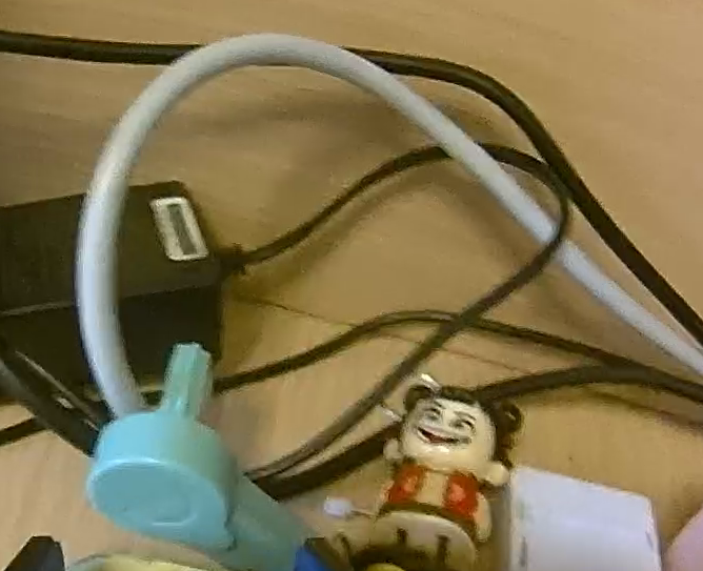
What's the depth to pixel (365, 205), in cm? Tell me briefly.

Maybe 24.0 cm.

Is pixel (6, 263) set back farther from the camera than pixel (395, 335)? Write 1 for yes and 0 for no.

0

Of the two, pixel (264, 54) and pixel (683, 329), which one is farther back? Tell me briefly.

Pixel (683, 329) lies farther out.

Please estimate how far pixel (365, 205) lies from pixel (395, 335). (Unit: cm) Tell me briefly.

Close to 4.7 cm.

Estimate the distance between the camera and pixel (119, 150). (Unit: cm) Tell me briefly.

Somewhere near 15.6 cm.

What's the depth to pixel (330, 60), in cm? Tell me briefly.

I'd say 18.8 cm.

Please compute the straight-line distance between pixel (119, 150) and pixel (330, 60). (Unit: cm) Tell me briefly.

6.0 cm

